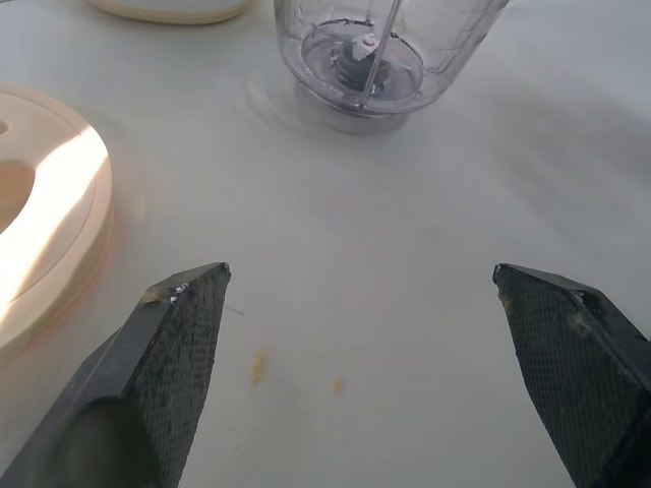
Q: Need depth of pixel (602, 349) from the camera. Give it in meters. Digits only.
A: 0.063
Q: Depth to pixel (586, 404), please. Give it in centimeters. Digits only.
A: 6.6
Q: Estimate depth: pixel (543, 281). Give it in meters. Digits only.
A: 0.080
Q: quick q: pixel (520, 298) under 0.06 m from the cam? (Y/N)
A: N
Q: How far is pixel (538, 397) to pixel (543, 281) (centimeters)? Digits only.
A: 2.4
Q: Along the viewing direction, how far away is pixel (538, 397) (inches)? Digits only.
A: 3.1
